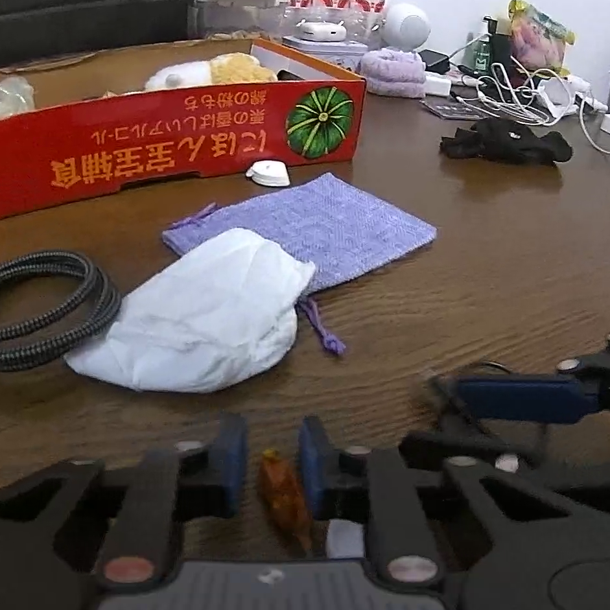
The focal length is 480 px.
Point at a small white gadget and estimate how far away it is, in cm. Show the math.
Location: (267, 171)
Opposite edges: (246, 174), (288, 174)
Apparent span = 288 - 246 = 42 px
Physical span ≈ 3.0 cm
Depth = focal length × physical span / apparent span = 480 × 3.0 / 42 = 34.3 cm
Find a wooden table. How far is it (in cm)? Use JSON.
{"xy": [499, 262], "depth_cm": 27.2}
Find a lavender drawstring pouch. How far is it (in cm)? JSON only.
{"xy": [324, 223], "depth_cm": 28.1}
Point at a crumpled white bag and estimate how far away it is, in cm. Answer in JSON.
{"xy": [207, 317], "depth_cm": 19.6}
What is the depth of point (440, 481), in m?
0.09
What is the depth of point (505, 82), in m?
0.70
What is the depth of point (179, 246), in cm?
24.8
